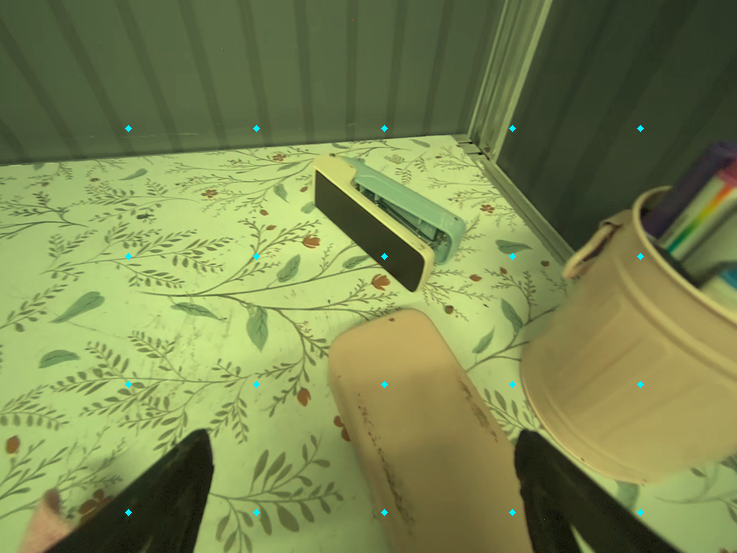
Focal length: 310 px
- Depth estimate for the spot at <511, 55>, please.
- About 15.4 inches.
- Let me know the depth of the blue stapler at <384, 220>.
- It's roughly 9.6 inches from the lens.
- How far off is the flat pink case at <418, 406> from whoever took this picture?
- 6.4 inches.
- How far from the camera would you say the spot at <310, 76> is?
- 15.2 inches.
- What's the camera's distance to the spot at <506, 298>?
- Close to 9.9 inches.
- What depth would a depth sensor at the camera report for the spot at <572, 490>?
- The depth is 2.8 inches.
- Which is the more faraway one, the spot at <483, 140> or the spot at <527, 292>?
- Farther: the spot at <483, 140>
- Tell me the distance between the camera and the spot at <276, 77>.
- I'd estimate 14.9 inches.
